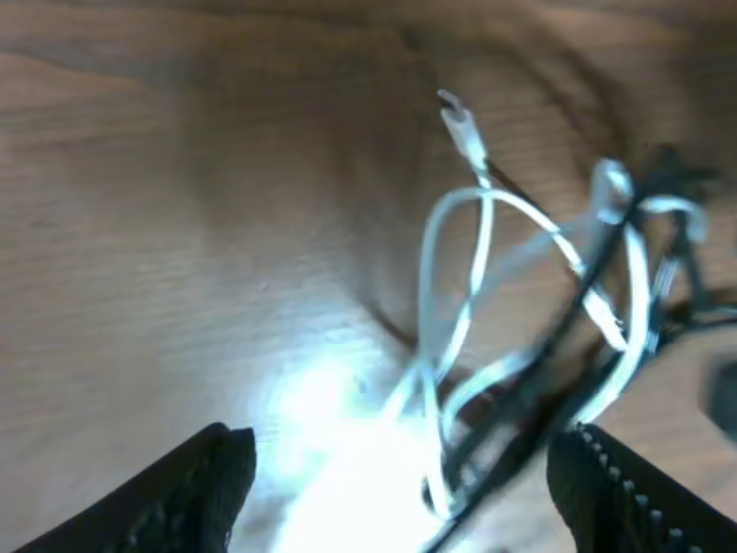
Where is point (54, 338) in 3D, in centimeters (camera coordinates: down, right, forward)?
(2.0, -9.8, 16.3)

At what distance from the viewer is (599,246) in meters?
0.180

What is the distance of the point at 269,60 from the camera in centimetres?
15.6

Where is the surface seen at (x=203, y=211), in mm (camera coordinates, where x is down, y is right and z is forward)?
(-21, -52, 162)

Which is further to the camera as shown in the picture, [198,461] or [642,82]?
[642,82]

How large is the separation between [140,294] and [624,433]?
0.190 meters

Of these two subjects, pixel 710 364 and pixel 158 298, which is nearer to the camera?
pixel 158 298

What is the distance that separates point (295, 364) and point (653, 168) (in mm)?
149

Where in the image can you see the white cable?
(450, 269)

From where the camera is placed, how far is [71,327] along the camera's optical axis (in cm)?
16.3

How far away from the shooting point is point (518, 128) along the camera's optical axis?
0.555 ft

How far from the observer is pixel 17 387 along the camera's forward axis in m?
0.165

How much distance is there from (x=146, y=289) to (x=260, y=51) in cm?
8.3

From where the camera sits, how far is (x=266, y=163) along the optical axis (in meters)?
0.161

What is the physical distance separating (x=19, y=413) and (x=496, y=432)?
163 millimetres

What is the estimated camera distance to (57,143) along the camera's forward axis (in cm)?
15.4

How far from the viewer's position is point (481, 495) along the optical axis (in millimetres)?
193

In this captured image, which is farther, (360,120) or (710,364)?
(710,364)
